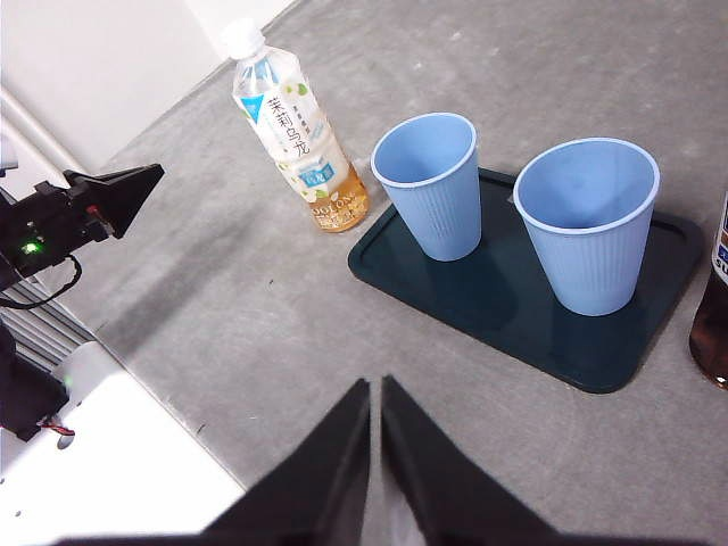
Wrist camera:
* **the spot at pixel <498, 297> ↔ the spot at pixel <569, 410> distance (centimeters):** 10.4
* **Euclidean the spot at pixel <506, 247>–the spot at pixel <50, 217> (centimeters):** 38.3
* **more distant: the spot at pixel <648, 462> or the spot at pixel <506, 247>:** spot at pixel <506, 247>
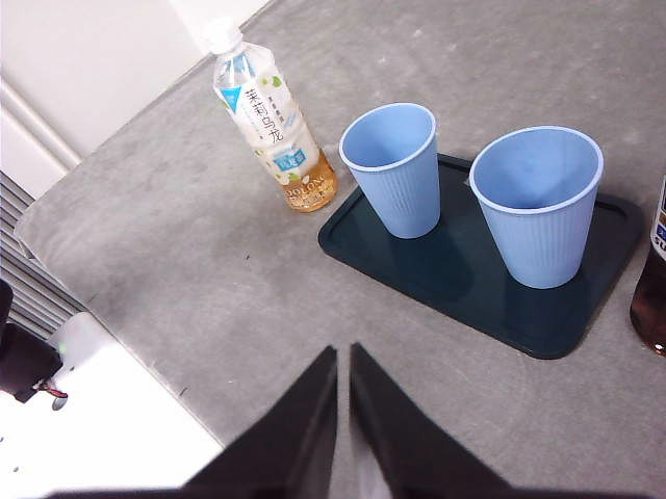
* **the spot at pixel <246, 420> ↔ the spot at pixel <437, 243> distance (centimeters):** 23.4
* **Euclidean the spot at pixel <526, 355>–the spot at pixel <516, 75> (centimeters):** 35.4
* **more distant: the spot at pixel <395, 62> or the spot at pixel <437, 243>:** spot at pixel <395, 62>
